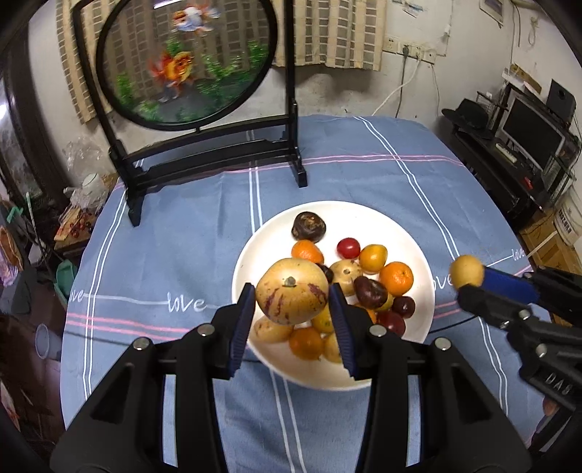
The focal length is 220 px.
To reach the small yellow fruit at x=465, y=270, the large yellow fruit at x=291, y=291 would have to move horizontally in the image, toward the right.
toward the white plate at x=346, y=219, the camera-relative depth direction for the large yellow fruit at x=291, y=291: farther
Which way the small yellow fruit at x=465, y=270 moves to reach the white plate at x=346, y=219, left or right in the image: left.
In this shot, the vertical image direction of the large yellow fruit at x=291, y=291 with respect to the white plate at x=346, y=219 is down.
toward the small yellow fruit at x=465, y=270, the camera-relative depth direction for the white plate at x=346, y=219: closer
